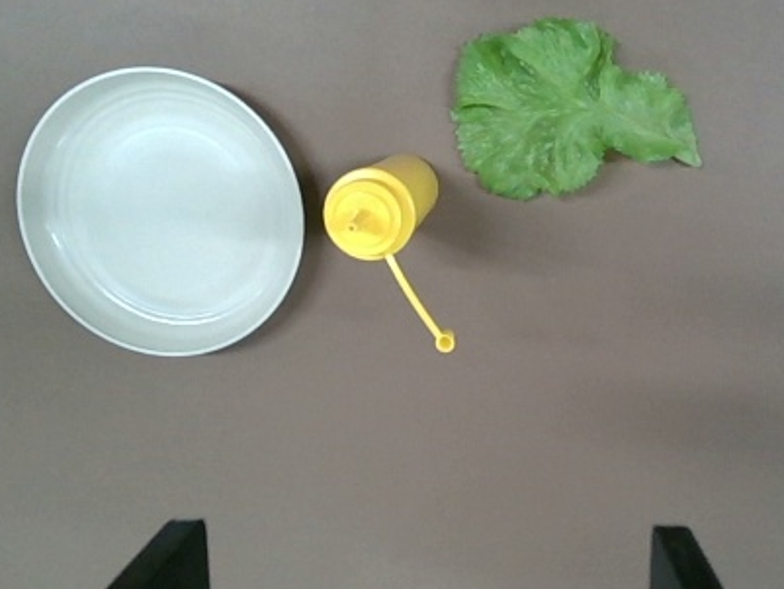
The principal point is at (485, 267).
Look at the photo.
in camera coordinates (x right, y down, z forward), what is the position of the yellow squeeze bottle? use cm.
(-5.3, -3.1, 37.7)
Give me the signed offset of the green lettuce leaf from the camera along each of the axes x right, y down, z forward, in cm.
(3.8, -11.0, 49.6)
